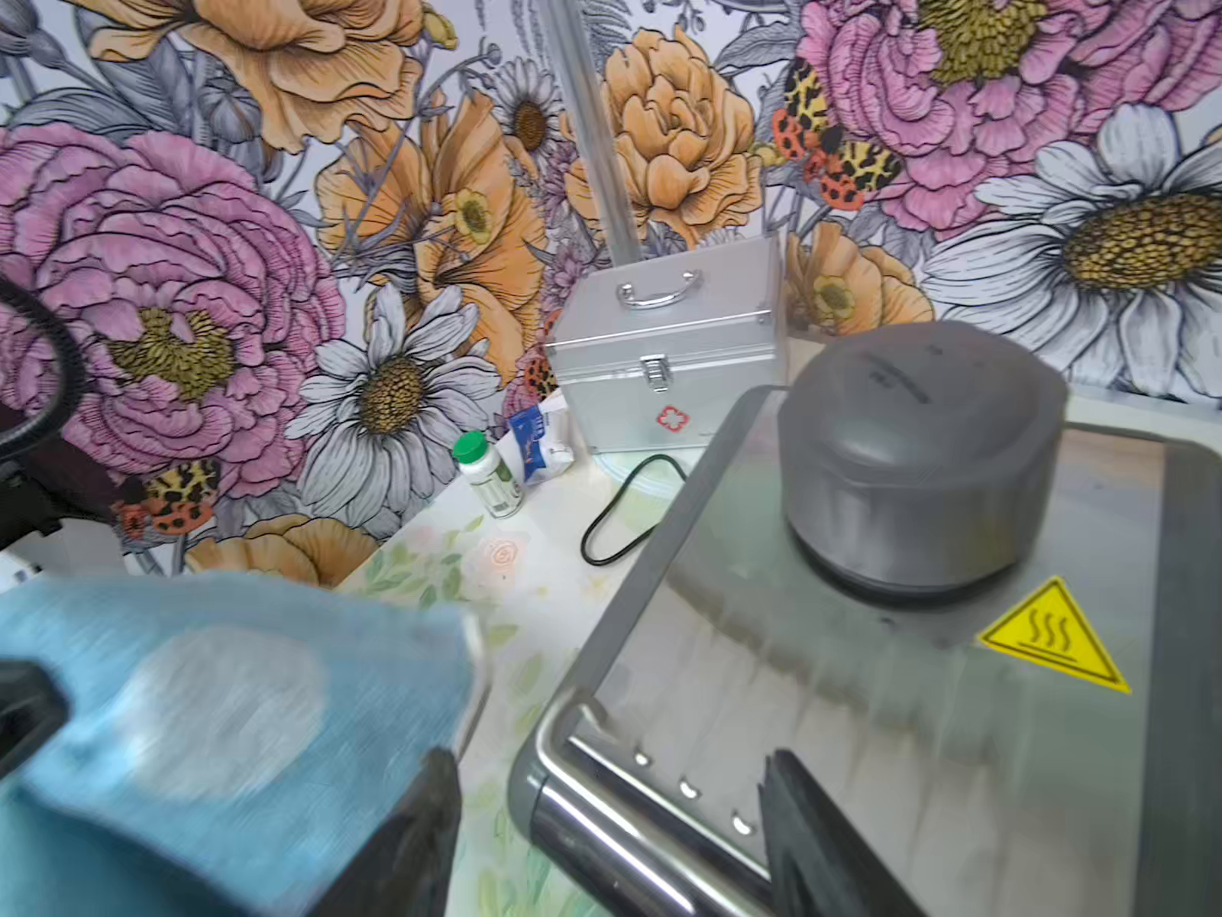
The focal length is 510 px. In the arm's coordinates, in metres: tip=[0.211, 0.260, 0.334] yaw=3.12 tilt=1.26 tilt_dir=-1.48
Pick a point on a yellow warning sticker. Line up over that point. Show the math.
Yellow warning sticker: pixel (1045, 632)
Going straight down, the gripper lands at: (681, 845)
Offset right in the picture ≈ 0.107 m
Offset up in the picture ≈ 0.043 m
Picture right, in the arm's axes = (cos(yaw), sin(yaw)) = (cos(3.12), sin(3.12)) = (-1.000, 0.022)
Picture up, in the arm's axes = (-sin(yaw), cos(yaw)) = (-0.022, -1.000)
Move = offset right * picture right + offset up * picture up = 0.107 * (-1.000, 0.022) + 0.043 * (-0.022, -1.000) = (-0.108, -0.041) m
Target = tip + move = (0.211, 0.260) + (-0.108, -0.041) = (0.103, 0.219) m
Length of the move = sqrt((-0.108)^2 + (-0.041)^2) = 0.116 m
Lined up before the move (within 0.02 m)? 0.116 >= 0.02, so no
